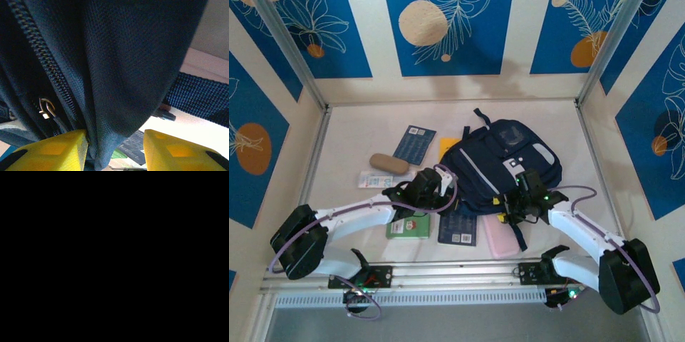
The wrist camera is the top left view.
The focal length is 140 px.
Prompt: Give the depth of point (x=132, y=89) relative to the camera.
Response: ~75 millimetres.

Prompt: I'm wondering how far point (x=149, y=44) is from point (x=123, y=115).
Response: ~42 millimetres.

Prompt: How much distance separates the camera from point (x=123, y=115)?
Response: ~81 millimetres.

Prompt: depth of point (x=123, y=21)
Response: ~60 millimetres.

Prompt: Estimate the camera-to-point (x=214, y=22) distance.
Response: ~67 millimetres.

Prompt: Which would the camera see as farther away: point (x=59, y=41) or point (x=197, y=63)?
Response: Point (x=197, y=63).

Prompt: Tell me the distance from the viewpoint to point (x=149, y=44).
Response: ~62 millimetres.

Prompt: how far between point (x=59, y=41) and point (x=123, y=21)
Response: ~29 millimetres.

